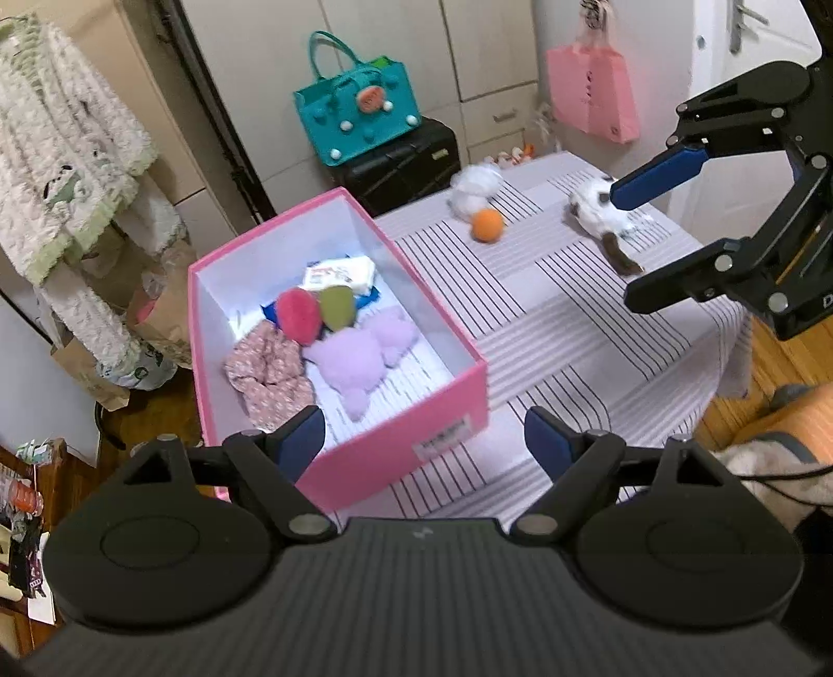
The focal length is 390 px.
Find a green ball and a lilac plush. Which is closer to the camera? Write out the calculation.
Green ball: at (337, 302), depth ≈ 39.9 cm
Lilac plush: at (354, 358), depth ≈ 36.0 cm
Compare the depths: 36.0 < 39.9
Closer to the camera: lilac plush
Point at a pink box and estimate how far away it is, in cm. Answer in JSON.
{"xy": [238, 278], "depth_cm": 42.6}
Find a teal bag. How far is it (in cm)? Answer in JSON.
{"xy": [354, 111], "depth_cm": 86.8}
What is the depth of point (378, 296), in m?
0.439
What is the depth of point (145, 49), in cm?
69.0
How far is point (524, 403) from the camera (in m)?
0.339
